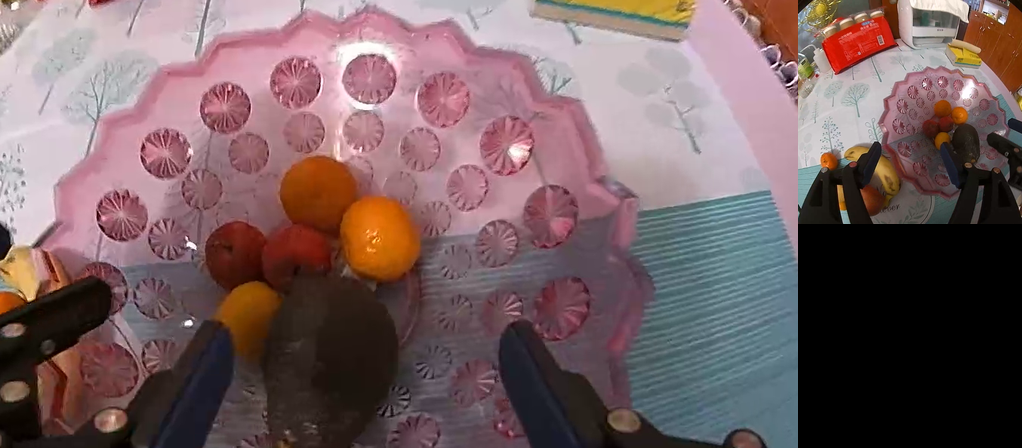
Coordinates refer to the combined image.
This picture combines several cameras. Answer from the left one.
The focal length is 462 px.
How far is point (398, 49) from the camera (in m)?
0.241
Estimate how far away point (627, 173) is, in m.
0.251
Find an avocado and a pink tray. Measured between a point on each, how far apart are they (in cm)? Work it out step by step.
Avocado: at (330, 365), depth ~ 16.3 cm
Pink tray: at (590, 214), depth ~ 18.0 cm
Offset in the image plane ~ 12.2 cm
Depth offset = 18.0 - 16.3 = 1.7 cm
Total distance = sqrt(offset in the image plane**2 + depth offset**2) = sqrt(12.2**2 + 1.7**2) = 12.3 cm
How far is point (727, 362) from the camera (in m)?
0.185
